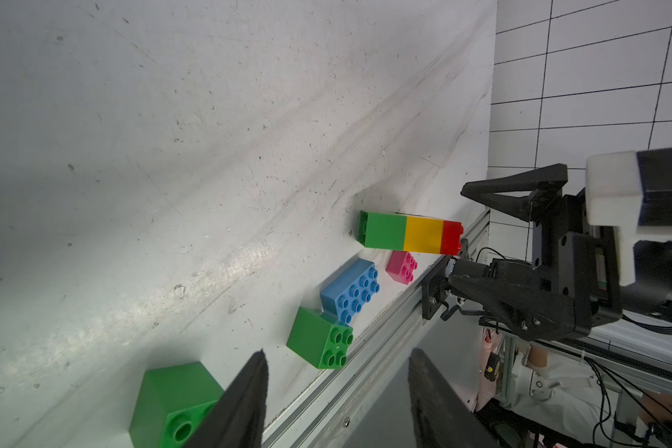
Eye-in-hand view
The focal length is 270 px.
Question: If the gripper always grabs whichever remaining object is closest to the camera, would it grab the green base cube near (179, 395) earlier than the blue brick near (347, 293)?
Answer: yes

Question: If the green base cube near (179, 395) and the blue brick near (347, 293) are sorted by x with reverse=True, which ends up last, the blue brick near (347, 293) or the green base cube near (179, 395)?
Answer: the green base cube

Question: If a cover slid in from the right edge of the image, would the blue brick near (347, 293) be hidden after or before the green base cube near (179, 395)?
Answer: before

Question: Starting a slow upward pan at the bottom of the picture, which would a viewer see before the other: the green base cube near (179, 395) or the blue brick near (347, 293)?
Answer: the green base cube

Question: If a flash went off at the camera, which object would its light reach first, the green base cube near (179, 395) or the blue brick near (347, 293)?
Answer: the green base cube

